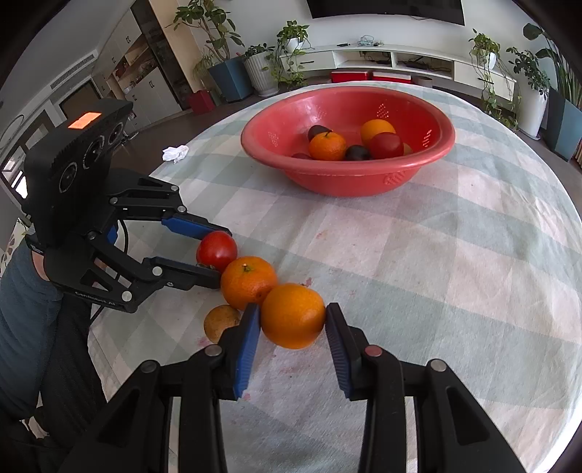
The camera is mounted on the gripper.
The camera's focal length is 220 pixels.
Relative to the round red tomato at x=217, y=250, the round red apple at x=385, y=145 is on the right in the image.
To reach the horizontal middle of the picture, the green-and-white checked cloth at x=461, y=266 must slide left.
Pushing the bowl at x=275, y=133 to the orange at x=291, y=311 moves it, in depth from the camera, closer
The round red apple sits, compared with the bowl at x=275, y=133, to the right in the photo.
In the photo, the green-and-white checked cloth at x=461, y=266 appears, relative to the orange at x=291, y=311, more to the right.
